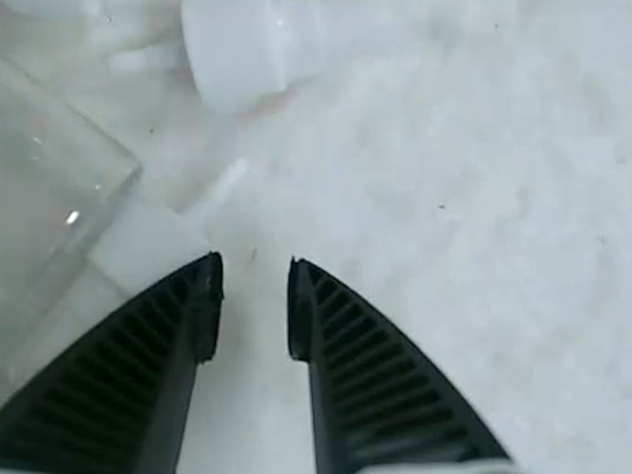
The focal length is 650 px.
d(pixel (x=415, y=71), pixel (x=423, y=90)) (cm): 0.5
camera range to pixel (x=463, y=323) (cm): 14.7
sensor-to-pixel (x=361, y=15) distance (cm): 14.0
